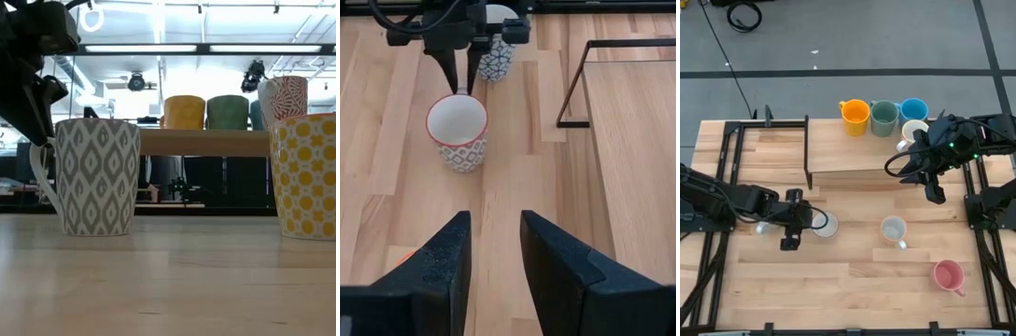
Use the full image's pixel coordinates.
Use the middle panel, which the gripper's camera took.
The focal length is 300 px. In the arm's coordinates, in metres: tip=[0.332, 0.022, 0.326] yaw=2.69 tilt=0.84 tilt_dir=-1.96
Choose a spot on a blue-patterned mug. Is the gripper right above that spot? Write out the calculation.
Blue-patterned mug: pixel (498, 58)
Going straight down, the gripper lands at: (493, 298)
Offset right in the image ≈ 0.021 m
Offset up in the image ≈ 0.362 m
Image right, in the arm's axes = (cos(yaw), sin(yaw)) = (cos(2.69), sin(2.69)) = (-0.900, 0.436)
Image up, in the arm's axes = (-sin(yaw), cos(yaw)) = (-0.436, -0.900)
Move = offset right × image right + offset up × image up = 0.021 × (-0.900, 0.436) + 0.362 × (-0.436, -0.900) = (-0.177, -0.317) m
New position = tip + move = (0.332, 0.022) + (-0.177, -0.317) = (0.155, -0.295) m
Length of the move = √((-0.177)² + (-0.317)²) = 0.363 m
Lined up (within 0.02 m)? 0.363 ≥ 0.02, so no
